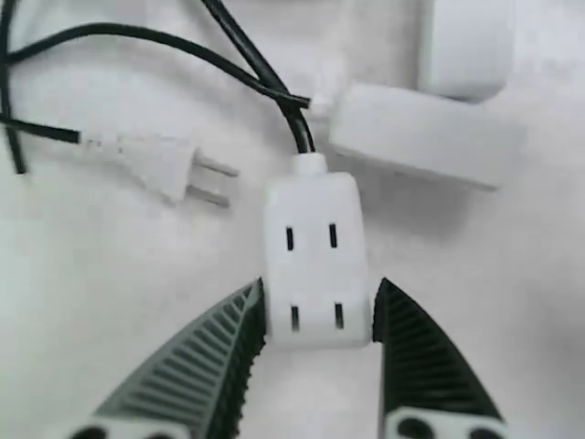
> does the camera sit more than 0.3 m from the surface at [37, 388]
no
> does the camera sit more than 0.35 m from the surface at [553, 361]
no
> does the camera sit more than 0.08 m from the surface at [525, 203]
yes
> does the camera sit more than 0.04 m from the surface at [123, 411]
yes
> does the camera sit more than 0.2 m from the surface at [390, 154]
no
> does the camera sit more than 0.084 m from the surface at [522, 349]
yes
